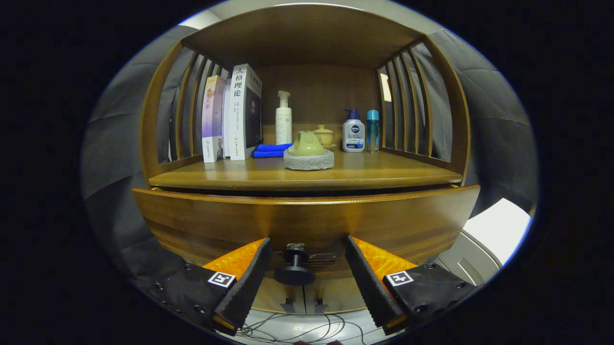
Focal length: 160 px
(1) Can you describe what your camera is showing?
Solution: My two gripper fingers are in front of a wooden cabinet with a drawer, above which a shelf holds books, bottles and a few other small items.
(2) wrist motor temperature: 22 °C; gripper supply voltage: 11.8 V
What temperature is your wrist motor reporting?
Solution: My wrist motor is reporting 22 °C.
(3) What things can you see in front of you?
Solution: Books, bottles, a blue cloth-like item, a pale green object on a grey base, a small lidded pot, a wooden drawer, cables
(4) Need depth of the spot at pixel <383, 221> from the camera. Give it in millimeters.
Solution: 139 mm.
